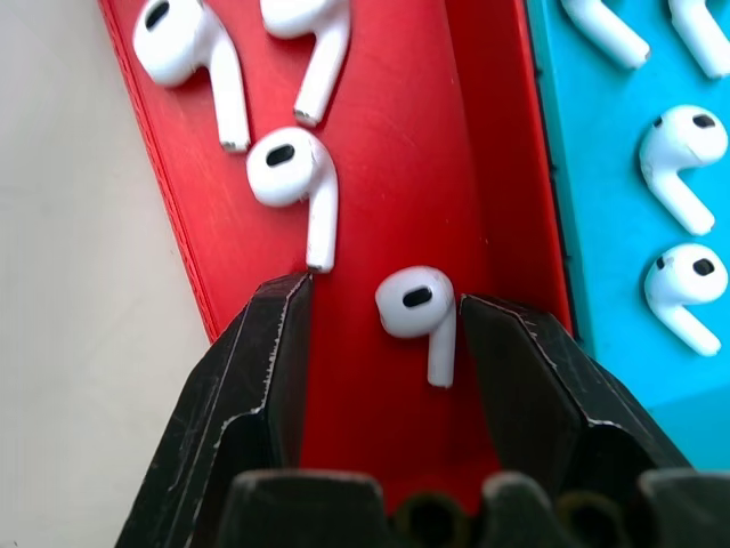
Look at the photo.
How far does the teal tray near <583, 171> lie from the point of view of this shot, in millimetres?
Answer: Approximately 98 millimetres.
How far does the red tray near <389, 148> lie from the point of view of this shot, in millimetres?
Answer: Approximately 104 millimetres.
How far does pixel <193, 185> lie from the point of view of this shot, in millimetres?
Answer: Approximately 101 millimetres.
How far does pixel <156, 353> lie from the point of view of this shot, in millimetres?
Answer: Approximately 110 millimetres.
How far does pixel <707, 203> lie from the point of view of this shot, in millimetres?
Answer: Approximately 104 millimetres.
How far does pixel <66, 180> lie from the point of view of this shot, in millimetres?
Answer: Approximately 103 millimetres.
